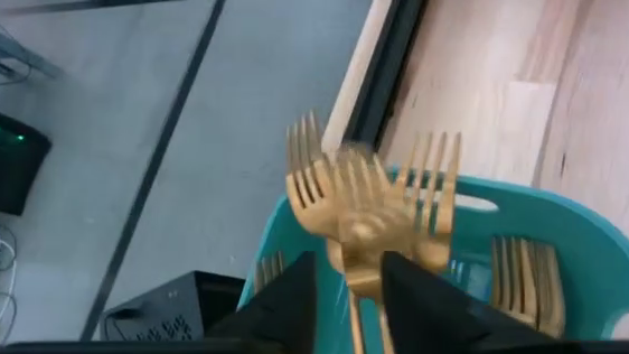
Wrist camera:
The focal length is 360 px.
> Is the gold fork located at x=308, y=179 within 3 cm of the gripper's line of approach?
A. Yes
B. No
A
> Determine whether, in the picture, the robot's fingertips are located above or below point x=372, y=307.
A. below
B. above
B
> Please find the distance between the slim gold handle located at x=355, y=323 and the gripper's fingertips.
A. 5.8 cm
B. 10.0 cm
A
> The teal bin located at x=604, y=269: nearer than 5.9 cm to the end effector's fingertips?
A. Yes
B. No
B
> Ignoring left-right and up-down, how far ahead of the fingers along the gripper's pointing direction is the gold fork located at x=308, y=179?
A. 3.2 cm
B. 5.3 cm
B
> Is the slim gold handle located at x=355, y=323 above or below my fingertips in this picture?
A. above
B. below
B
